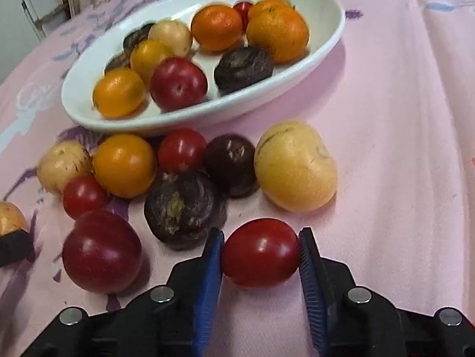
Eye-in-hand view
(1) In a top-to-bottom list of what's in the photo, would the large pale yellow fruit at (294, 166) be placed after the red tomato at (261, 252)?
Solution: no
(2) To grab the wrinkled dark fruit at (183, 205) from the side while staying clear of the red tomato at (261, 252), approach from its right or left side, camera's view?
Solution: left
